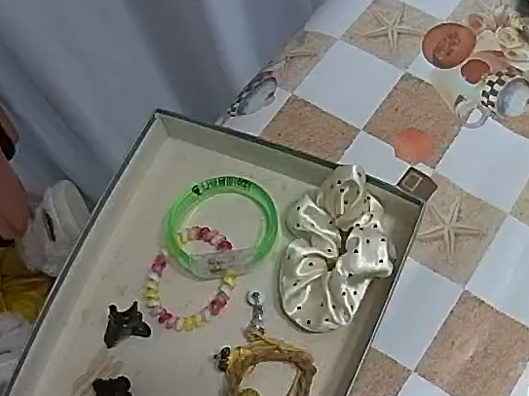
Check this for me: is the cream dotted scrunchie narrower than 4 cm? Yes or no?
no

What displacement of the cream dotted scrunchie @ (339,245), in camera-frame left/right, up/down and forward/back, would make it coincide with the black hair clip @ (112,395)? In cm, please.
15.1 cm to the left, 10.0 cm down, 1.8 cm back

